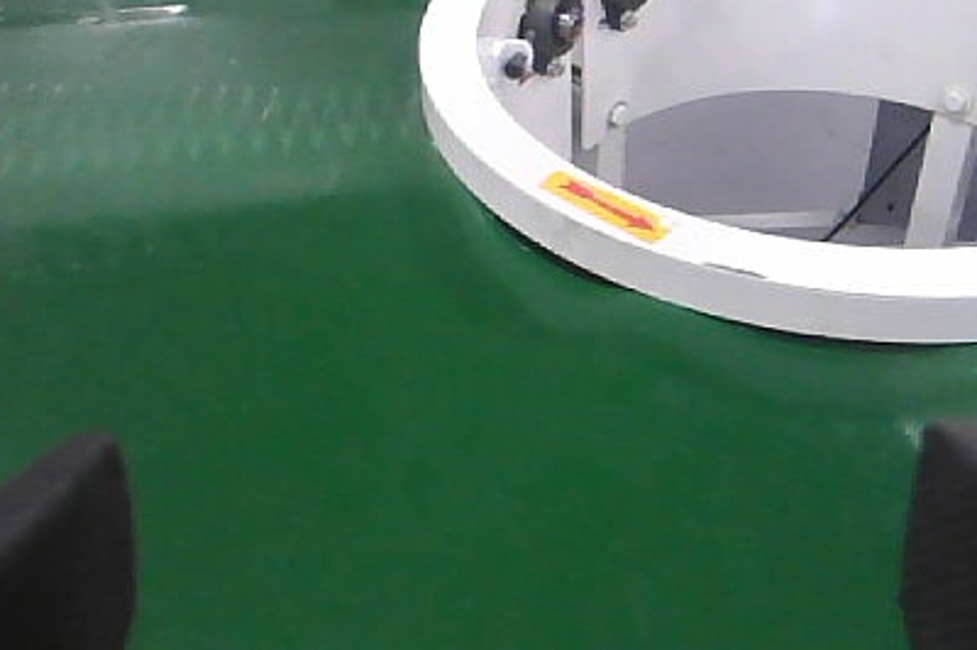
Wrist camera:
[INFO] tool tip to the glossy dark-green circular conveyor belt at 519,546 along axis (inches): 13.2
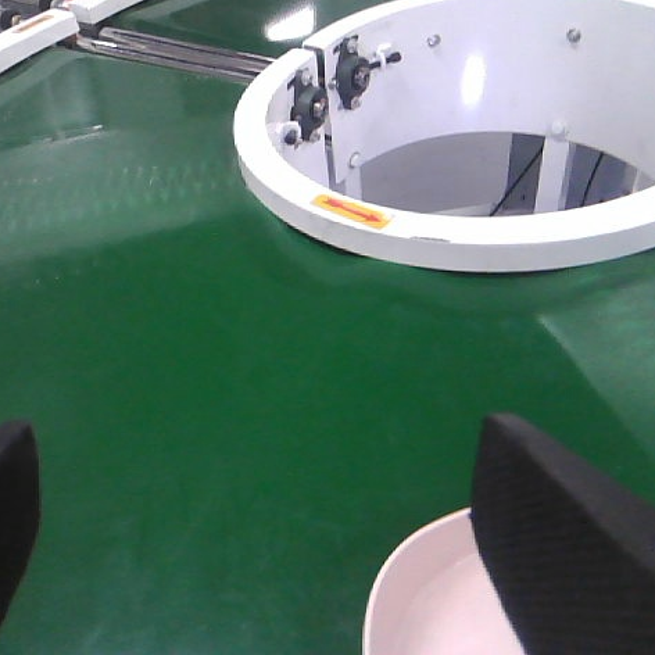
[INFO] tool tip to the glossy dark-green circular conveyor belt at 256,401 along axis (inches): 14.4
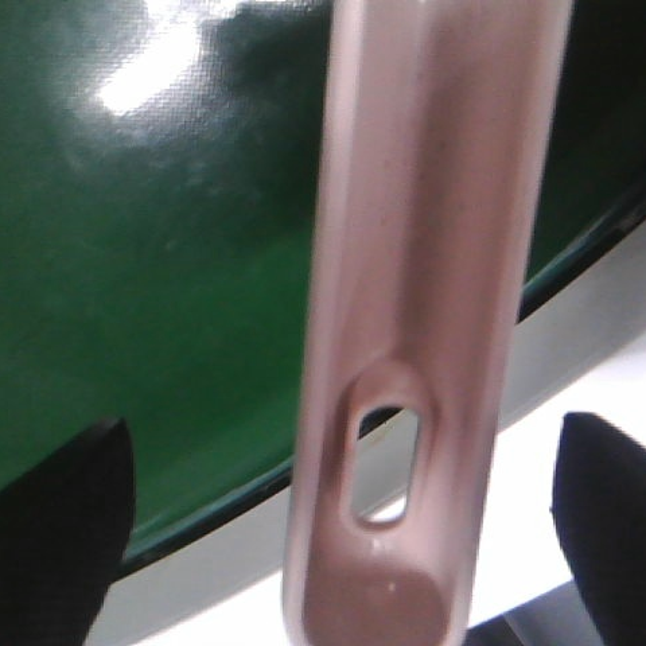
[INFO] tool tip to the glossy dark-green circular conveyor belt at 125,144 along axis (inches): 2.9
